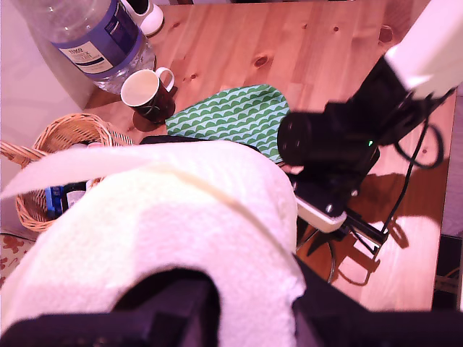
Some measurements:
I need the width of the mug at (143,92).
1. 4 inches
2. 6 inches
1. 4 inches
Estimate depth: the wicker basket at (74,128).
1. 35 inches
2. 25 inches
2. 25 inches
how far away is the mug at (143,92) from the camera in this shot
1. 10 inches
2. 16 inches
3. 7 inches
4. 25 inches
4. 25 inches
